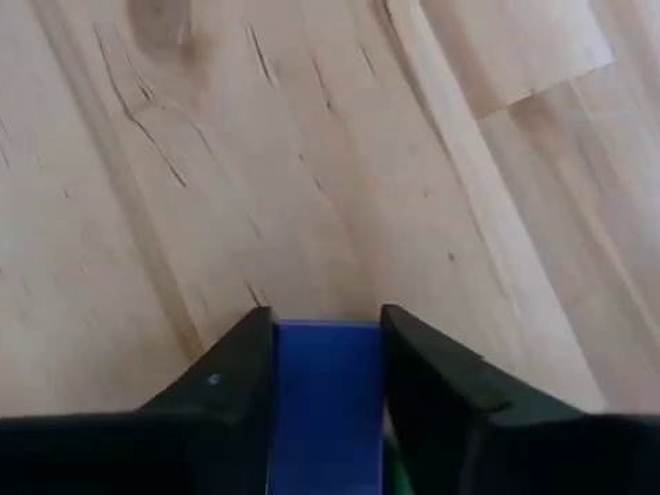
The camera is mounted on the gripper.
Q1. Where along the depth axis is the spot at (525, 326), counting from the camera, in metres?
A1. 0.10 m

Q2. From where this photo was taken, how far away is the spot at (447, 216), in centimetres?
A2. 10 cm

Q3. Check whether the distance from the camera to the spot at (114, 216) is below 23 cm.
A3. yep

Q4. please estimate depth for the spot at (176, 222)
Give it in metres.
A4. 0.09 m

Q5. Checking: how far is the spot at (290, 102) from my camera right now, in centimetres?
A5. 10 cm

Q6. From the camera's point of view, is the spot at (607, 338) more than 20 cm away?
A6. nope

